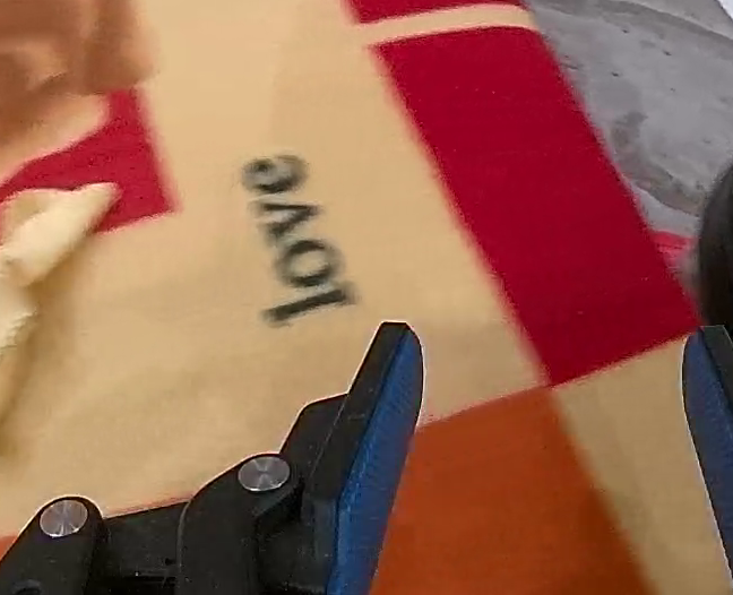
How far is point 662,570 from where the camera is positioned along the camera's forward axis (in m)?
0.164

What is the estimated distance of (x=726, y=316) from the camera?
21.5 cm

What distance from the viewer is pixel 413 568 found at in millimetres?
167

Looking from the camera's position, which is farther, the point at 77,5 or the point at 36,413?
the point at 77,5

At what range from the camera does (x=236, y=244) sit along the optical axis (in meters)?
0.204

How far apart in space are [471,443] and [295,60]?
140 mm

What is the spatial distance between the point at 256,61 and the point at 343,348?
107 millimetres

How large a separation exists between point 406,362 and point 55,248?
0.128 meters

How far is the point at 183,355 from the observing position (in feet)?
0.625

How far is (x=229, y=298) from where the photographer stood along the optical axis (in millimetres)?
197

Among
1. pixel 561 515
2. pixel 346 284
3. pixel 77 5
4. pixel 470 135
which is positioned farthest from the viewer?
pixel 77 5

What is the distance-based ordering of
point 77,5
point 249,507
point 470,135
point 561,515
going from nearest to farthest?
point 249,507 → point 561,515 → point 470,135 → point 77,5

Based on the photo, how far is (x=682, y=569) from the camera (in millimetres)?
164

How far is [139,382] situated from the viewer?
0.187 metres

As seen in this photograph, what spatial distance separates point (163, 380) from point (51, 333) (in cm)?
3.9

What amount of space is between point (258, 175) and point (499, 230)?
0.250 feet

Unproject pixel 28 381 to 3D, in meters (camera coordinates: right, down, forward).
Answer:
(-0.099, 0.027, 0.186)

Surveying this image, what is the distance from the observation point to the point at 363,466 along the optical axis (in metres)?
0.091

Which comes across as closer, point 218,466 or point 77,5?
point 218,466

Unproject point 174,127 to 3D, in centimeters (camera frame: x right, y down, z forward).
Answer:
(-6.5, -5.3, 22.1)

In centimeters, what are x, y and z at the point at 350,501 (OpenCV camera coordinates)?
(-0.3, 2.5, 8.5)

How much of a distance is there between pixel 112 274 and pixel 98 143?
4.9cm

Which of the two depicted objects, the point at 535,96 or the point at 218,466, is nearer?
the point at 218,466
